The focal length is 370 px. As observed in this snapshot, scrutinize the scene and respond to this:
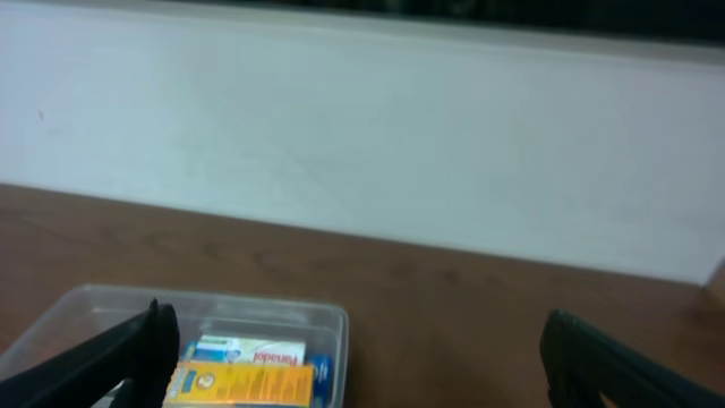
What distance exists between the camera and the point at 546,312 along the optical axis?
22.61 inches

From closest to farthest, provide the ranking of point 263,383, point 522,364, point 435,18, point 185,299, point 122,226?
point 263,383, point 185,299, point 522,364, point 435,18, point 122,226

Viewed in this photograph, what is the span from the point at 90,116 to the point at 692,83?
3.163 feet

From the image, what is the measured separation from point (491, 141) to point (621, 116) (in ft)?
0.609

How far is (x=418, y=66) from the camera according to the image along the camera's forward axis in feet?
1.759

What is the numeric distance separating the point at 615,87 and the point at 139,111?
0.761 metres

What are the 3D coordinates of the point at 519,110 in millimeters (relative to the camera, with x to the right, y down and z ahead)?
(240, -138, 548)

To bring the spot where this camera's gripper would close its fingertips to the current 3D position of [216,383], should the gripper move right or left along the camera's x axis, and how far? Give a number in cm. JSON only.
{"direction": "left", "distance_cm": 13.3}

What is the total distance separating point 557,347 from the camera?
0.289 ft

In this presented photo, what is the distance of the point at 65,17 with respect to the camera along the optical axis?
580mm

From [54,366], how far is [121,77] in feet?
2.283

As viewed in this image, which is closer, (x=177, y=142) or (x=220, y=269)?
(x=220, y=269)

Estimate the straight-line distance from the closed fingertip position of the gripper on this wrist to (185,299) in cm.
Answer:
38.4

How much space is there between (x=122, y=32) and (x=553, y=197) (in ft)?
2.452

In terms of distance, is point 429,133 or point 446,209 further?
point 446,209

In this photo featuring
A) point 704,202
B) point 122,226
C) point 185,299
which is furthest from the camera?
point 122,226

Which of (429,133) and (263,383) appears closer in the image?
(263,383)

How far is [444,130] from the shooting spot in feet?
1.895

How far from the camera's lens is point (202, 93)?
0.605 m

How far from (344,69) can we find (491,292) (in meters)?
0.425

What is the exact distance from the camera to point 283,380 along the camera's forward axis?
349 mm

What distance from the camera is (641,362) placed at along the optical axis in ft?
0.218

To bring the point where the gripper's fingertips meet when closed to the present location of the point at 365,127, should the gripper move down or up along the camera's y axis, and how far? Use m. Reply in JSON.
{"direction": "up", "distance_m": 0.156}

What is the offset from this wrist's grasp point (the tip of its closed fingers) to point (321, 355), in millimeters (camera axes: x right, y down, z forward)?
(-44, 143, 333)

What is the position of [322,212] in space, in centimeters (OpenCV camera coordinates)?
(-6.9, 1.9, 68.8)

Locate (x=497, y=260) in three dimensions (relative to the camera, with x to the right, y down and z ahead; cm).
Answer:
(25.7, 10.7, 68.1)

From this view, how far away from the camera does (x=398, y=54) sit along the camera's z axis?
532 millimetres
